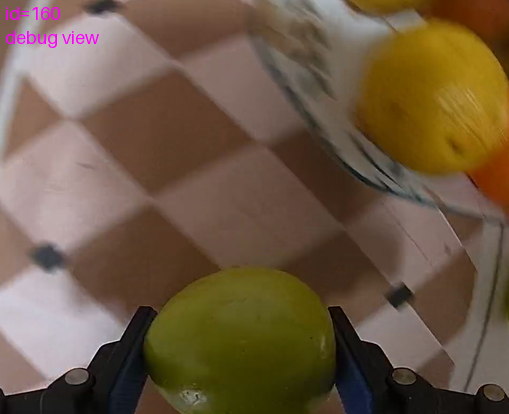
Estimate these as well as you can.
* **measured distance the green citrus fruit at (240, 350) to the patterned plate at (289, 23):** 12.3 cm.
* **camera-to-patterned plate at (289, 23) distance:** 12.1 cm.
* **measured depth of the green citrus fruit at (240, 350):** 7.8 cm.
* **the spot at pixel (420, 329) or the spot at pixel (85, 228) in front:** The spot at pixel (85, 228).
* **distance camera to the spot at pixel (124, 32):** 12.4 cm.
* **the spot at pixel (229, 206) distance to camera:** 13.3 cm.
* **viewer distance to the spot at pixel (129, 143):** 12.5 cm.
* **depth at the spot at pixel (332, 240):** 14.1 cm.
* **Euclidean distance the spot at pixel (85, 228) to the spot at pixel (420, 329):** 17.3 cm.
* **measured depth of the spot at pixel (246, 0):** 13.6 cm.
